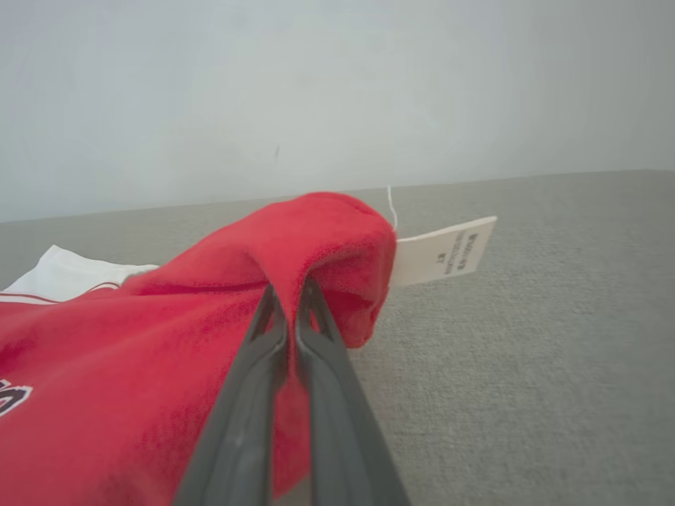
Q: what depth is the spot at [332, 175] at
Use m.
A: 0.501 m
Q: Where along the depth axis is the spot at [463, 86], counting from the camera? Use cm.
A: 43.5 cm
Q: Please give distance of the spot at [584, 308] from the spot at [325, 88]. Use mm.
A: 372 mm
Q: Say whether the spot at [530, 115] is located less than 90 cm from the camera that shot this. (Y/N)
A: Y
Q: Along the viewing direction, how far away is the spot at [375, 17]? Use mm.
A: 401 mm
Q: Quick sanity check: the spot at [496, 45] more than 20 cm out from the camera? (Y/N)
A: Y
